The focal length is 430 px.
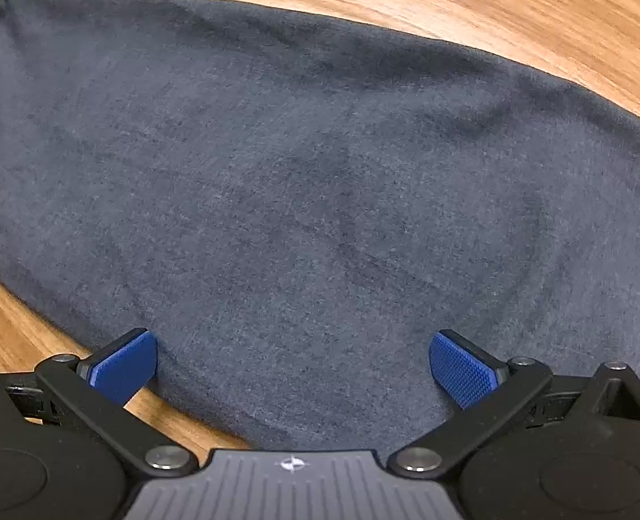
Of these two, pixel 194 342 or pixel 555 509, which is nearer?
pixel 555 509

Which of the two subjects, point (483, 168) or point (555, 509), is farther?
point (483, 168)

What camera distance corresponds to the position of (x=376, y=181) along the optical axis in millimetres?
158

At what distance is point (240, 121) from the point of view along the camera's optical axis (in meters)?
0.175

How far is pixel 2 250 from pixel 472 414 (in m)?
0.206

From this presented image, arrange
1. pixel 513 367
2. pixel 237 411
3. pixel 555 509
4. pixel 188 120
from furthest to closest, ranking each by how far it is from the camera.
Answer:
1. pixel 188 120
2. pixel 237 411
3. pixel 513 367
4. pixel 555 509

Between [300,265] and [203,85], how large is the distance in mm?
104

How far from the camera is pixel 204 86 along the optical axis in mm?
183

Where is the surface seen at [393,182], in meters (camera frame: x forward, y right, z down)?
(0.158, 0.028, -0.029)

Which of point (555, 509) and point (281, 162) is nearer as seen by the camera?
point (555, 509)

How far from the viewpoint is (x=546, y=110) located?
163mm

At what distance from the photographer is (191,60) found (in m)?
0.188

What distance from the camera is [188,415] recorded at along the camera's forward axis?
0.437ft

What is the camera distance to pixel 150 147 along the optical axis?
17.1 cm

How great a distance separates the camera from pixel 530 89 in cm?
16.3

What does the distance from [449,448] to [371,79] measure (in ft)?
0.514

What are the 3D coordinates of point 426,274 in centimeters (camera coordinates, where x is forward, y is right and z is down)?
(14.0, 3.6, 0.5)

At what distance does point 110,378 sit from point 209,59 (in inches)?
6.18

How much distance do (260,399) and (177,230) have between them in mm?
72

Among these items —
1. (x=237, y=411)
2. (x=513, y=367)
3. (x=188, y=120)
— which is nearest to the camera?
(x=513, y=367)

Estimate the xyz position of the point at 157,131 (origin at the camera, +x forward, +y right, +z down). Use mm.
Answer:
(173, -72, -56)

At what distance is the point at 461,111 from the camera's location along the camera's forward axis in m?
0.165

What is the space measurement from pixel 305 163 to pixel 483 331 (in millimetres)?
90
